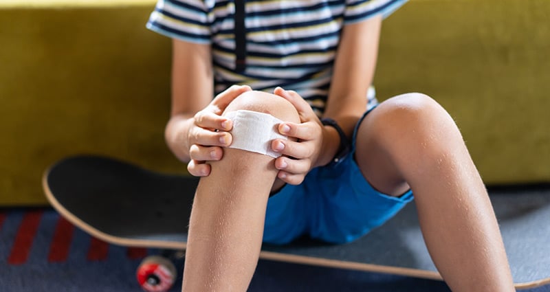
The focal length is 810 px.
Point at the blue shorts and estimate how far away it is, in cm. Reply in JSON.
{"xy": [329, 205], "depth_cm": 105.2}
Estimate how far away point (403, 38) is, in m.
1.23
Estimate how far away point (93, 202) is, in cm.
125.3
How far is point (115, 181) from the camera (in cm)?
130.7
